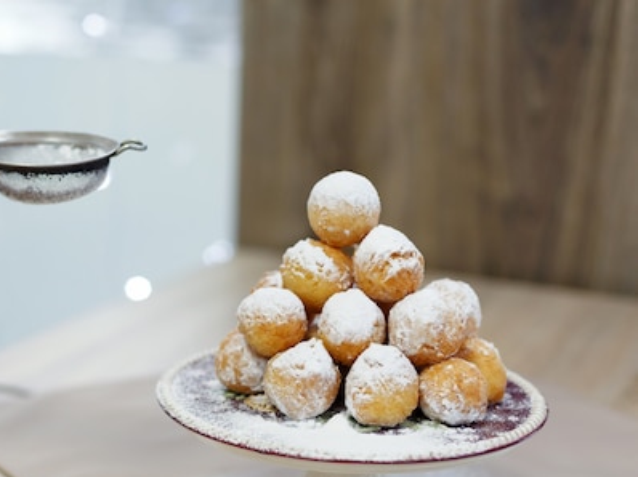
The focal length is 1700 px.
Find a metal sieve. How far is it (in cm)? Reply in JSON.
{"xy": [10, 152], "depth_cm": 101.5}
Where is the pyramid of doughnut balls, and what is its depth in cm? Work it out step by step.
Position in the image: (359, 325)
Edge pixels: (260, 280), (504, 386)
Size in the image = √((504 - 260)² + (386 - 280)²) = 266 px
Physical size ≈ 14.2 cm
Depth = focal length · physical size / size in the image = 1700 · 14.2 / 266 = 90.8 cm
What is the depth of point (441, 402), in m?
0.885
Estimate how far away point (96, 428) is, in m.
1.163
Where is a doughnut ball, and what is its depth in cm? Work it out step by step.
Position in the image: (382, 386)
Edge pixels: (375, 424), (388, 346)
Size in the image = √((388 - 375)² + (424 - 346)²) = 79 px
Physical size ≈ 4.2 cm
Depth = focal length · physical size / size in the image = 1700 · 4.2 / 79 = 90.4 cm
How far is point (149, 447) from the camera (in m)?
1.127
